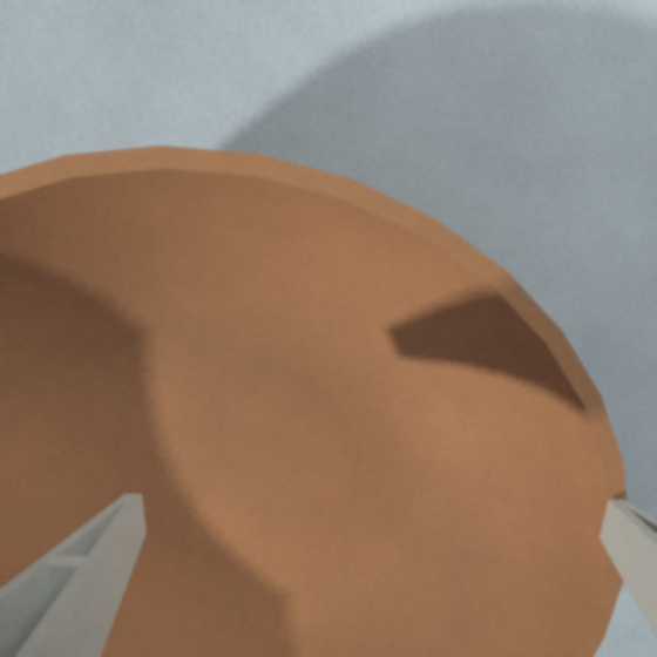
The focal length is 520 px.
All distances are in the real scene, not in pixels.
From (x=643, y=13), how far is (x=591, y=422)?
0.265 ft

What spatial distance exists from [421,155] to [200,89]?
47mm

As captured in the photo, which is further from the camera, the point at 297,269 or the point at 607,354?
the point at 607,354

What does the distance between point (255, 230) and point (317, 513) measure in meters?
0.077

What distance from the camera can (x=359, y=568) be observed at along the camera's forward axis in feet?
0.455

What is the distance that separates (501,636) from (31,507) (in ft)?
0.375

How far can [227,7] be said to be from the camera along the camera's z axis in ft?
0.331

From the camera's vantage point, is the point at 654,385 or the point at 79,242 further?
the point at 654,385

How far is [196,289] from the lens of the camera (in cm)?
11.0

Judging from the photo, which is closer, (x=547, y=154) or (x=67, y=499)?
(x=547, y=154)

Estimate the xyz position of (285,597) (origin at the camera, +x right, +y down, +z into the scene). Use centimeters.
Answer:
(-1.2, 7.4, 14.2)

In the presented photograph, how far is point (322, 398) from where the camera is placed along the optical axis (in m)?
0.124

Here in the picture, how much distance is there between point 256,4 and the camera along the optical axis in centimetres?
10.1

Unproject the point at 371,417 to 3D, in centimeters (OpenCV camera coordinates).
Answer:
(1.0, 2.1, 12.5)

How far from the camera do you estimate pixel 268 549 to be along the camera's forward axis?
13.8 centimetres

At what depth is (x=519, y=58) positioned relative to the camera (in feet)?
0.341

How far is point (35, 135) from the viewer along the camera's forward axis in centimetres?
10.8
